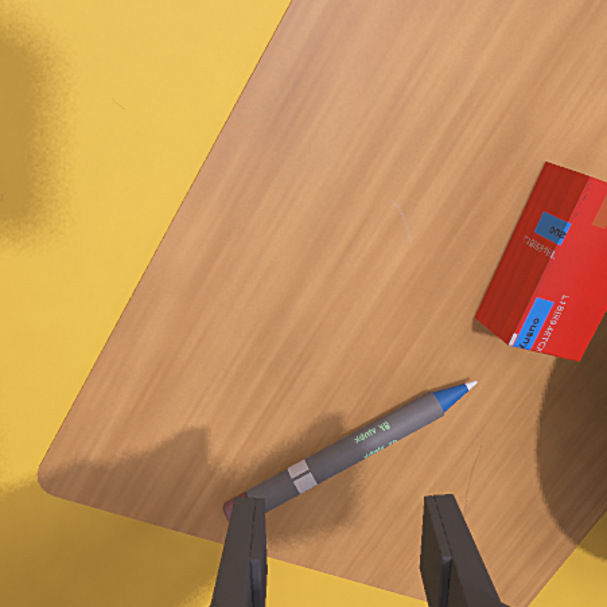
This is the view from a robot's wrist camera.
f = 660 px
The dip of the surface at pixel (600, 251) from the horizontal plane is 0°.
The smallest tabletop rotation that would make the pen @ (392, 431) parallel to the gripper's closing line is 23°.
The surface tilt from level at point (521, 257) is 90°.
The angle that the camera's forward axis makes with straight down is 28°.
